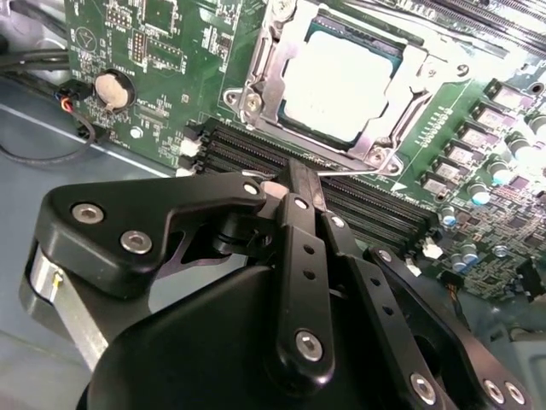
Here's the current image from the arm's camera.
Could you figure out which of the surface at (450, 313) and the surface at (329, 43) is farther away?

the surface at (329, 43)

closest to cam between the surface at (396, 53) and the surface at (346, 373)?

the surface at (346, 373)

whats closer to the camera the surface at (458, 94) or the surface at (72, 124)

the surface at (458, 94)

